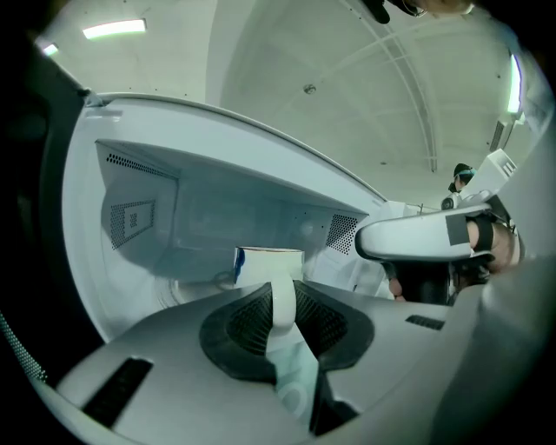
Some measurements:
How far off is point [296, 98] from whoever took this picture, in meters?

Maybe 2.15 m.

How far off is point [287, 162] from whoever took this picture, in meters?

Maybe 0.09 m.

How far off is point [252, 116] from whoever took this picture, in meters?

Maybe 2.82 m.

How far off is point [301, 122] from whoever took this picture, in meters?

Maybe 2.83 m.

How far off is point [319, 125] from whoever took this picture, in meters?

Maybe 2.83 m.

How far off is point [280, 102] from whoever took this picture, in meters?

Maybe 2.32 m.

